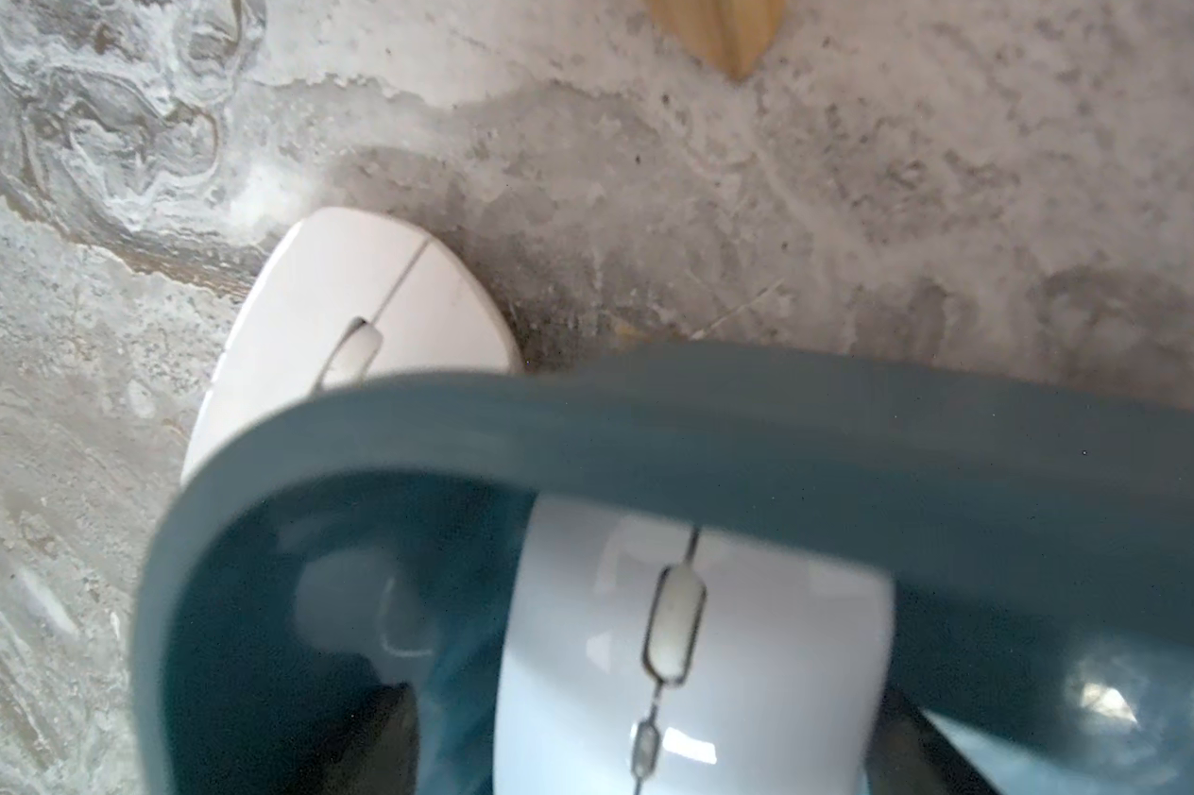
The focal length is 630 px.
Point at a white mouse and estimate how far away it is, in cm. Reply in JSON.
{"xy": [698, 651], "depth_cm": 7.3}
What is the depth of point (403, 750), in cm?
8.1
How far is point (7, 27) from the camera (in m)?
0.148
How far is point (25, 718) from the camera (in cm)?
24.6
